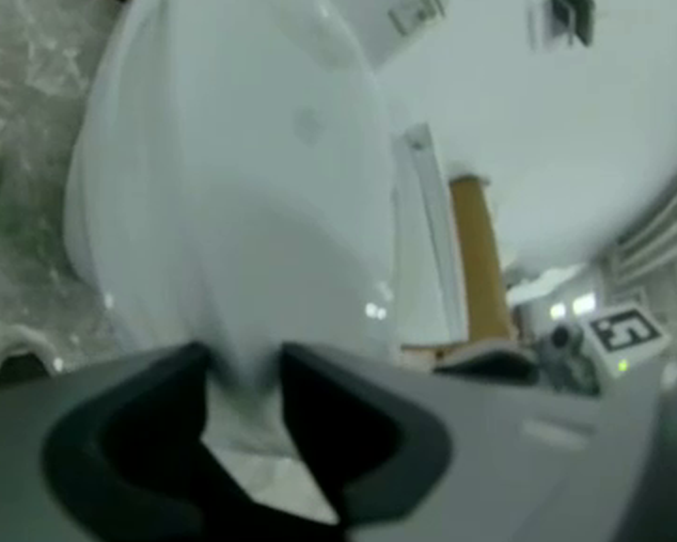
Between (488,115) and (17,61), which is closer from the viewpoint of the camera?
(17,61)

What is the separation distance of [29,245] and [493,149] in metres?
1.65

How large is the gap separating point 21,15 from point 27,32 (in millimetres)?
51

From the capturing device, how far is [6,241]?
23.7 cm

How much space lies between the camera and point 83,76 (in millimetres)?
324

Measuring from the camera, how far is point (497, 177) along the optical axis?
152.0 centimetres

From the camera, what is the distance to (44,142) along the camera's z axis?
276 millimetres

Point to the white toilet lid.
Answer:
[241, 138]

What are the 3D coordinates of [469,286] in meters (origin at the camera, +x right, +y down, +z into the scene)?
(0.618, 0.088, 1.400)

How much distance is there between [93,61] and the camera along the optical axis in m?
0.34

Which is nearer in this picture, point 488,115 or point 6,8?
point 6,8

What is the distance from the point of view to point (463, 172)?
144.2 centimetres

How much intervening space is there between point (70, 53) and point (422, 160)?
3.175 feet

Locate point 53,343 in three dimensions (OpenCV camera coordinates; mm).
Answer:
(-426, 146, 305)

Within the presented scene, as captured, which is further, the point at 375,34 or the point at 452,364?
the point at 375,34

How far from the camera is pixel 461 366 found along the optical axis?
23.1 cm

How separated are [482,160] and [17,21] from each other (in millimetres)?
1768

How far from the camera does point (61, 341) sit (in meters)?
0.32
